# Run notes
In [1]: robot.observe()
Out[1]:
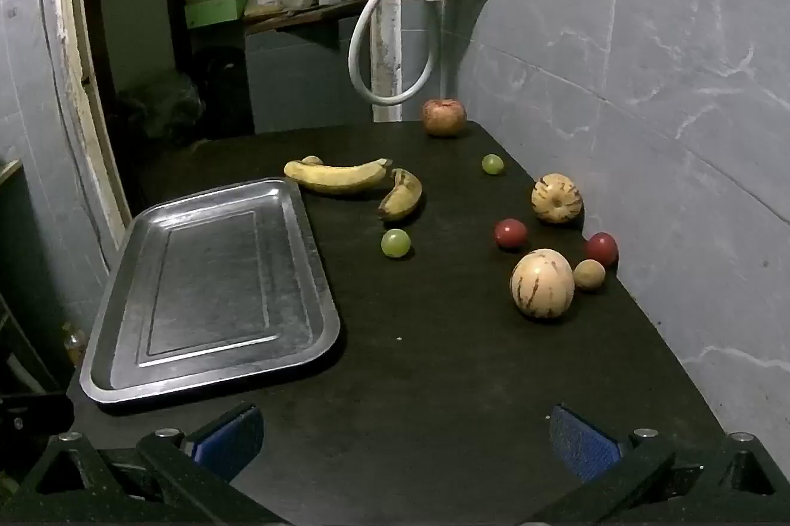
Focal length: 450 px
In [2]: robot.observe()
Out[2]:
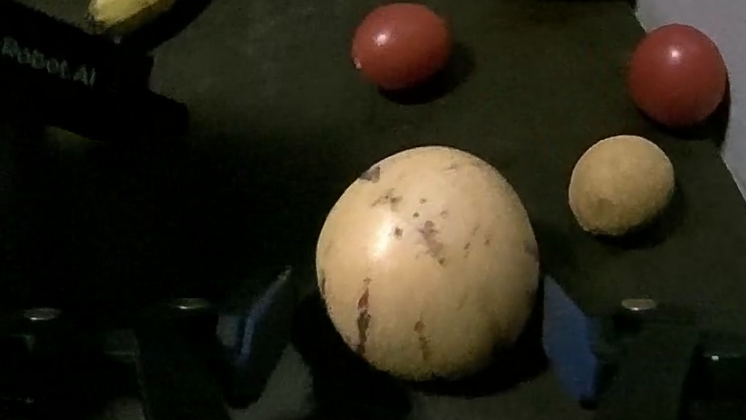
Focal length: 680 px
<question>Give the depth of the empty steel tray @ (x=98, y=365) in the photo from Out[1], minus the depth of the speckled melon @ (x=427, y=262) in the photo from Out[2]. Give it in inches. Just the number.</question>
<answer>5.9</answer>
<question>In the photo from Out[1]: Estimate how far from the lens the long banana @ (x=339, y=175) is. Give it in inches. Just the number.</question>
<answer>18.9</answer>
